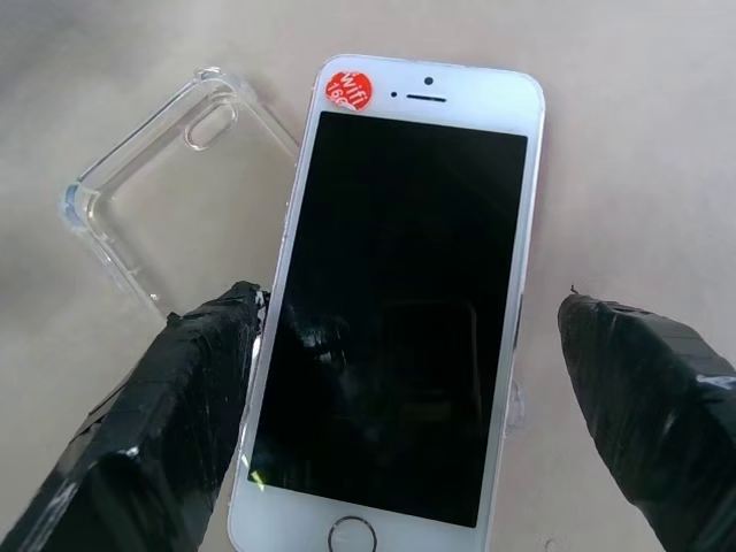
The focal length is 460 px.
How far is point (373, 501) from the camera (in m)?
0.097
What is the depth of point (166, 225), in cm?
12.2
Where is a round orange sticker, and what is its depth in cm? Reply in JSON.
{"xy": [349, 91], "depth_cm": 11.0}
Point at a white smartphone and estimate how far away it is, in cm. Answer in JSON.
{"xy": [376, 413], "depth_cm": 9.9}
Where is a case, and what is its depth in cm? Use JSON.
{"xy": [175, 207], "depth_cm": 12.3}
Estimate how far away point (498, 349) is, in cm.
9.8
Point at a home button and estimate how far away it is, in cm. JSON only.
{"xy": [351, 534], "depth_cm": 9.7}
